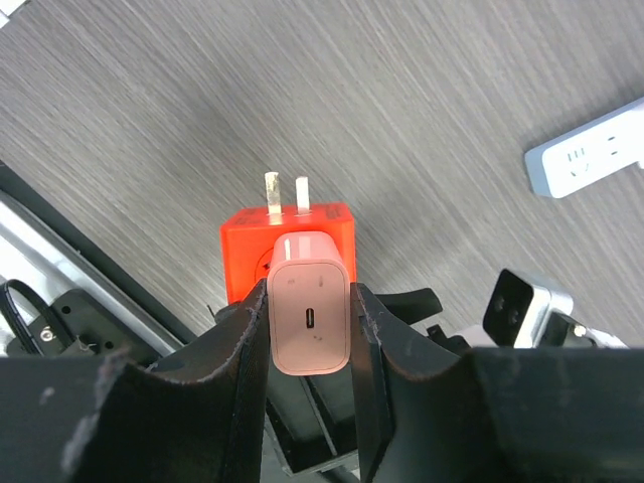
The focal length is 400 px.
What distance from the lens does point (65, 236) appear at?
0.292m

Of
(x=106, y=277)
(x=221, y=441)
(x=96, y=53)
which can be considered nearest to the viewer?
(x=221, y=441)

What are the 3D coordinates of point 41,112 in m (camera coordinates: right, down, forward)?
(-0.195, -0.091, 0.270)

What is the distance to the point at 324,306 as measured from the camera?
0.441ft

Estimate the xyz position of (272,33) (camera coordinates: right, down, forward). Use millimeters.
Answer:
(-37, -154, 287)

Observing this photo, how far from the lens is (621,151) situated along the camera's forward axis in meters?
0.328

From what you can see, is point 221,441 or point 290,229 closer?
point 221,441

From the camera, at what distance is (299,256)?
135mm

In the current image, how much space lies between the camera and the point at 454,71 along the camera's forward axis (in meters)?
0.317

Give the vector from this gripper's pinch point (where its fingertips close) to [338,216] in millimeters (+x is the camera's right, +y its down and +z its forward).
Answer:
(10, -31, 32)

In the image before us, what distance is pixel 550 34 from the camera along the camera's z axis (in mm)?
326

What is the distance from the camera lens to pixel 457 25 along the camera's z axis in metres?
0.310

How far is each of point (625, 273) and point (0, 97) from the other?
54.6 cm

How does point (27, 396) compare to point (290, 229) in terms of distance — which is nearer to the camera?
point (27, 396)

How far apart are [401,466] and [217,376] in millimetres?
37

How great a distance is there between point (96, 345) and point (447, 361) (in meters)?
0.307

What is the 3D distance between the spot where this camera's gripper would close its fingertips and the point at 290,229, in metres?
0.034

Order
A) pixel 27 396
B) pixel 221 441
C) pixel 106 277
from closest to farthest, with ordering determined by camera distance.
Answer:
pixel 27 396
pixel 221 441
pixel 106 277

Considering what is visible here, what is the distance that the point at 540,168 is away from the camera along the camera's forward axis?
324 millimetres

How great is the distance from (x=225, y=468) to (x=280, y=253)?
0.080m

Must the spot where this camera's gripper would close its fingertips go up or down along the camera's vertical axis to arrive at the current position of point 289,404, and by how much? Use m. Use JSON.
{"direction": "down", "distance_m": 0.056}

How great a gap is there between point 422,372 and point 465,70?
0.314 meters

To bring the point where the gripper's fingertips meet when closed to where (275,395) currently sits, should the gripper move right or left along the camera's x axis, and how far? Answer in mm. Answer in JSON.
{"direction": "left", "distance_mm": 19}

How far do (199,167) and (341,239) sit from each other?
0.548 feet

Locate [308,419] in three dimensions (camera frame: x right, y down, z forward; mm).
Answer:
(-7, 82, 185)

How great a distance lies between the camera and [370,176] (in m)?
0.320

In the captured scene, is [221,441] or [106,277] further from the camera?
[106,277]
